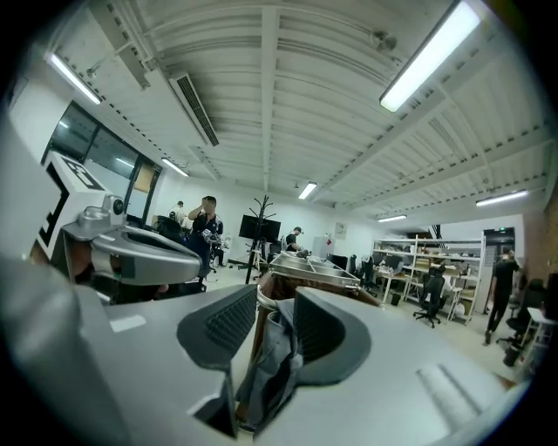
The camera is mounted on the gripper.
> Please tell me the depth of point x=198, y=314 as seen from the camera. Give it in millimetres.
Roughly 53 millimetres.
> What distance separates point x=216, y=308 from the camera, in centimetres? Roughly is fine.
Roughly 6 centimetres.
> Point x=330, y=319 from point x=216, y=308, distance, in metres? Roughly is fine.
Roughly 0.06 metres.
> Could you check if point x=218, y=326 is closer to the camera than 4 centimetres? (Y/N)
N.
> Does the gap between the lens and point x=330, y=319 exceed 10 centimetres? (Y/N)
N.
